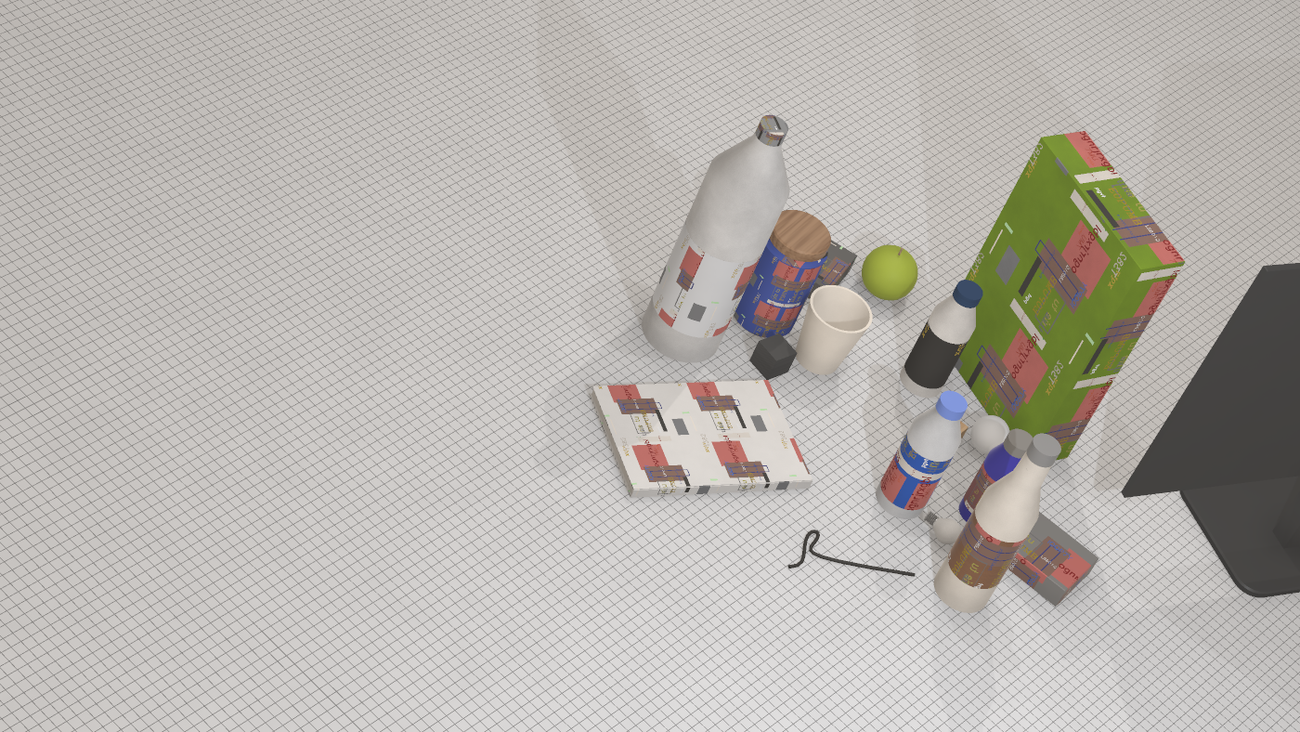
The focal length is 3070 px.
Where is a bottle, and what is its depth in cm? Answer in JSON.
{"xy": [922, 458], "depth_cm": 317.9}
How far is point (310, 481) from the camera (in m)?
3.022
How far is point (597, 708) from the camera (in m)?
2.937
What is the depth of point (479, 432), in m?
3.139
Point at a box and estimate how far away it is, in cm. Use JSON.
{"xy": [1063, 291], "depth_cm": 325.4}
